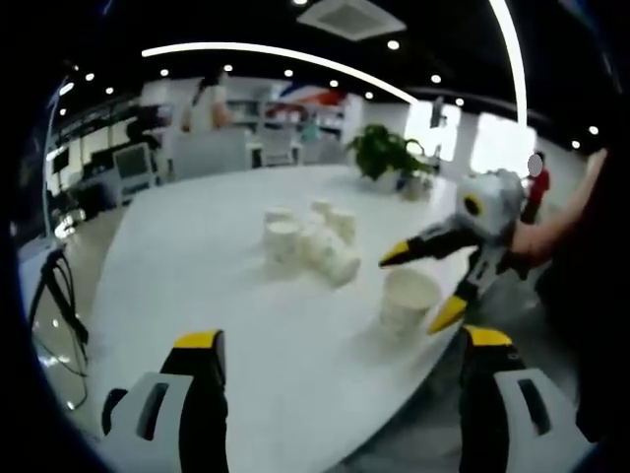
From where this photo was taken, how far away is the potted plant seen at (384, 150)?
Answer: 0.779 meters.
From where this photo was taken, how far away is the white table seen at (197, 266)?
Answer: 0.328 meters.
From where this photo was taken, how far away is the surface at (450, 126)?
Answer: 4.196 meters.
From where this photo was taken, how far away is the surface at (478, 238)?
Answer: 0.217 meters.
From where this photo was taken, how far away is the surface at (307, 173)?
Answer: 1.094 meters.
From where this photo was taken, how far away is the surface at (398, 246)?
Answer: 0.279 meters.
